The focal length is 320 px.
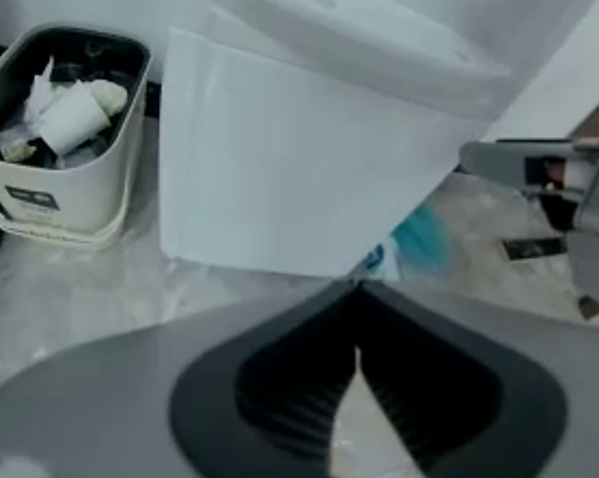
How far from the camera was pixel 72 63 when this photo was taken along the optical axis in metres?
0.393

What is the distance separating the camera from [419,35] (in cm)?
17.0

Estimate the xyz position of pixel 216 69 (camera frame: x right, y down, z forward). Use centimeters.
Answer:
(-6.3, -11.6, 20.8)

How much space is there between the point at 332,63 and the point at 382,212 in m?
0.226

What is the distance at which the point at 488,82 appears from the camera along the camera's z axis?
0.666 ft

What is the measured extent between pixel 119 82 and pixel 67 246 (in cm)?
25.2

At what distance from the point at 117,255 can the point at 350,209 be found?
0.346 m

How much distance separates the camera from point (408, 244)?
61.4cm

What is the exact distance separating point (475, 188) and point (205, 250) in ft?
2.299

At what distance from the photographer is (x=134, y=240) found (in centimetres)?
49.0

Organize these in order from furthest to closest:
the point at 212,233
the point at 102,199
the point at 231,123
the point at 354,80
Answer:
the point at 212,233, the point at 102,199, the point at 231,123, the point at 354,80

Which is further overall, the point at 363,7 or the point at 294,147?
the point at 294,147

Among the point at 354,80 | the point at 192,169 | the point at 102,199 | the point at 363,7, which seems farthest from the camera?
the point at 102,199

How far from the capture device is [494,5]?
0.171 meters

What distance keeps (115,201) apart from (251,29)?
0.292 m

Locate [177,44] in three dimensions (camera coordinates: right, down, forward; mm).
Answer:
(-89, -127, 191)

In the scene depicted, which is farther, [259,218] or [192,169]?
[259,218]

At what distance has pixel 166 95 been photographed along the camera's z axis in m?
0.232

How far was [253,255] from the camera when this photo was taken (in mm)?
483

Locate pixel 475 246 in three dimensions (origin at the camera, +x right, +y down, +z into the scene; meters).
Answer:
(0.403, 0.037, 0.715)

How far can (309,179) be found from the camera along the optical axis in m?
0.327

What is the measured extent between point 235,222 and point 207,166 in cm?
10.6
